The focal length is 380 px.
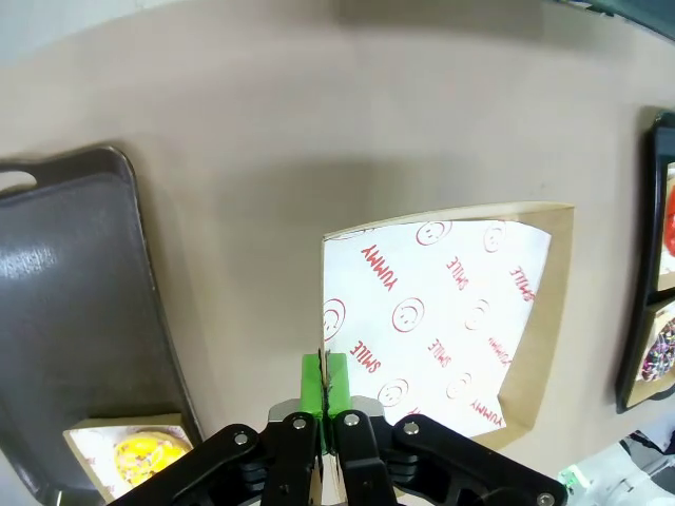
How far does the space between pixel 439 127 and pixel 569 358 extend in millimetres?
295

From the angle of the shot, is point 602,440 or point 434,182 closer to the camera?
point 434,182

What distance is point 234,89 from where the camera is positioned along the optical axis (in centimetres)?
25.1

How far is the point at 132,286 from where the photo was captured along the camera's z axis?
0.274m

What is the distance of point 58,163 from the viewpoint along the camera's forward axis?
0.225 m

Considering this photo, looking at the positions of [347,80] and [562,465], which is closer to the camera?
[347,80]

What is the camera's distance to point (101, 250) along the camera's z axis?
26.3 cm

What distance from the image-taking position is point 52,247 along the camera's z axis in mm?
256

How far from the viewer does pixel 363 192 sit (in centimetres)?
28.4

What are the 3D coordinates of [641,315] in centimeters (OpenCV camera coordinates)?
(35.6, 6.8, 34.0)

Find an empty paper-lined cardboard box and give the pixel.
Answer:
(442, 316)

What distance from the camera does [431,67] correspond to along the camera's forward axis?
0.870 ft

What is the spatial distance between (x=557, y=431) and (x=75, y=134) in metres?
0.606

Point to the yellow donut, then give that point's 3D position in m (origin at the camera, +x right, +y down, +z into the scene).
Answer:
[149, 460], at (-0.168, 0.182, 0.280)

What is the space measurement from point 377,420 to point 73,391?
1.096ft

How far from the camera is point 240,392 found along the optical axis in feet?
1.038

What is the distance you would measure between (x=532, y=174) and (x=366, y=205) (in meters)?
0.153

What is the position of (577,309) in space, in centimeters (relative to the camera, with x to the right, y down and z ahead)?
(25.6, 5.5, 34.7)

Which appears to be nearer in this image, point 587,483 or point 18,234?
point 18,234
